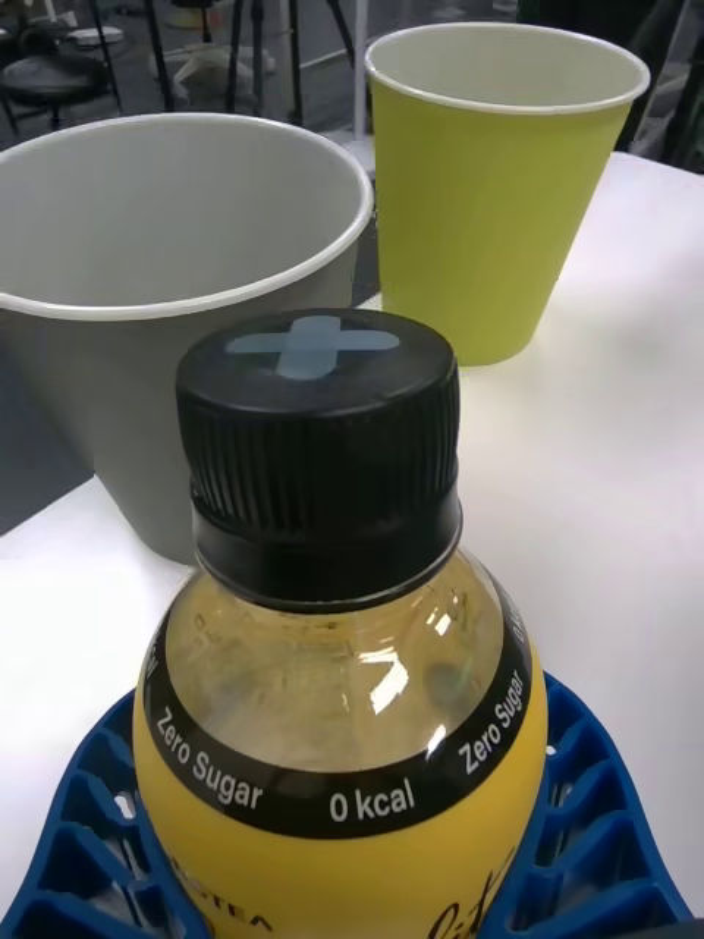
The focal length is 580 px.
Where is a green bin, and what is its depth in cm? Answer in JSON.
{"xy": [493, 204], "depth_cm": 41.8}
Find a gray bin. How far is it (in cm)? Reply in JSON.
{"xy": [145, 294], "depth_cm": 40.0}
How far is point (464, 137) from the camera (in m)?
0.38
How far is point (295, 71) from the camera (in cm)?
239.3
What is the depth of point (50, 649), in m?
0.36
